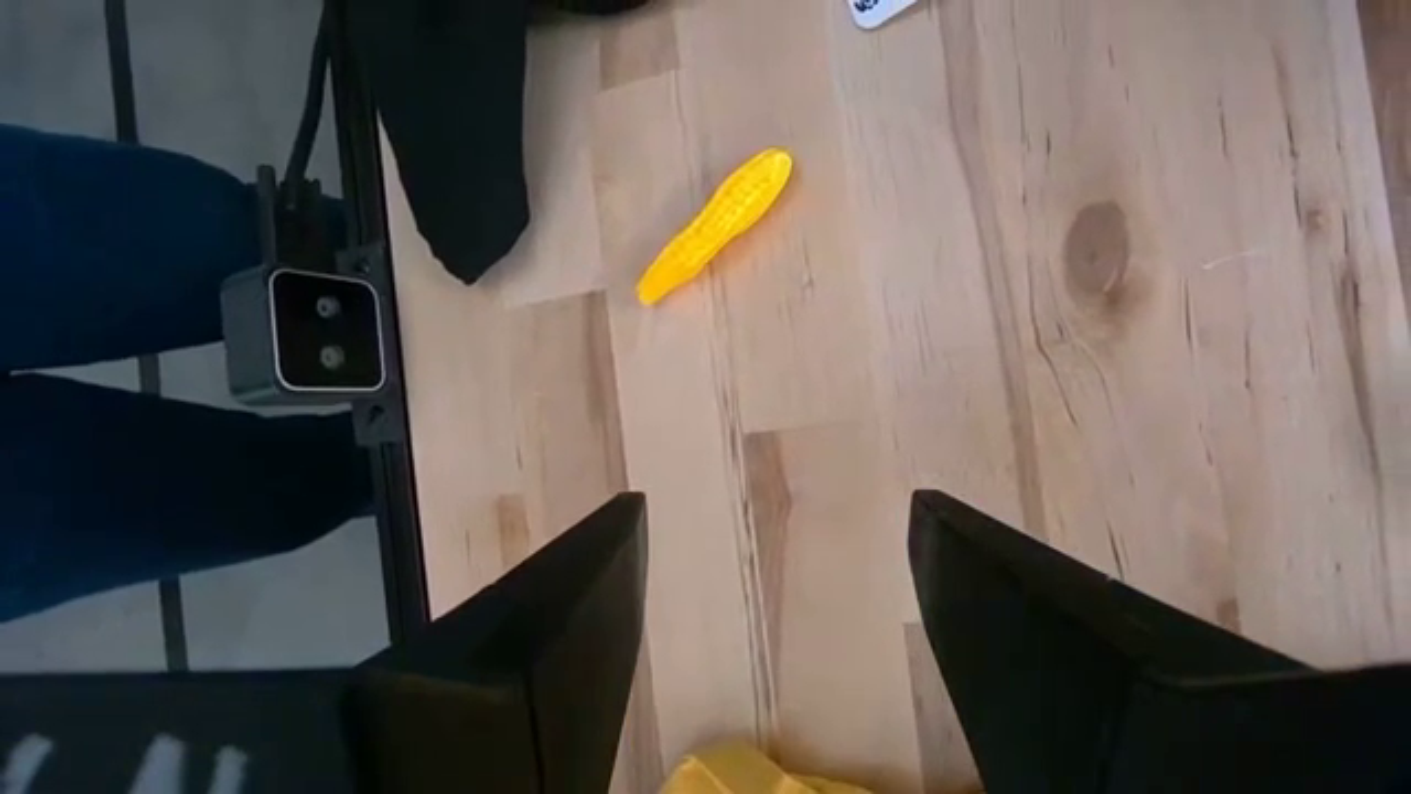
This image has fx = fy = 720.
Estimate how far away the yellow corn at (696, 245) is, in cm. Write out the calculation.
Physical span: about 6.6 cm
Endpoints: (642, 300), (789, 153)
Span in pixels = sqrt((789 - 642)^2 + (300 - 153)^2) = 208 px
Depth = focal length * physical span / span in pixels = 720 * 6.6 / 208 = 22.8 cm
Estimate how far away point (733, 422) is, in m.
0.236
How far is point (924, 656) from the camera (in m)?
0.215
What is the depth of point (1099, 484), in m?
0.199
